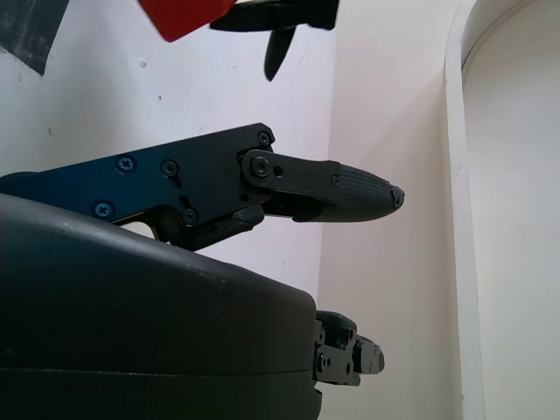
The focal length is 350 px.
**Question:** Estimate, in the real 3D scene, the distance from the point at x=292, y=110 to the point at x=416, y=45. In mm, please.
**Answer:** 571mm

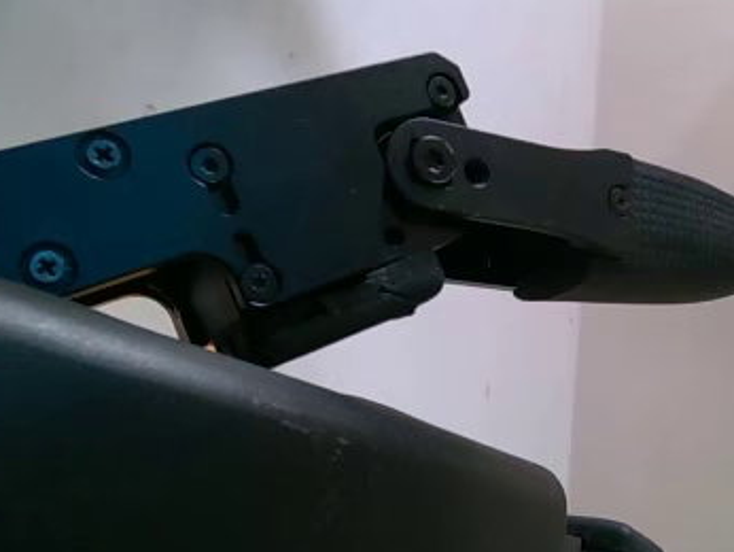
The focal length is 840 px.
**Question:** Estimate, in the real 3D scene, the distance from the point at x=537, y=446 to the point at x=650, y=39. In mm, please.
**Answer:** 440mm

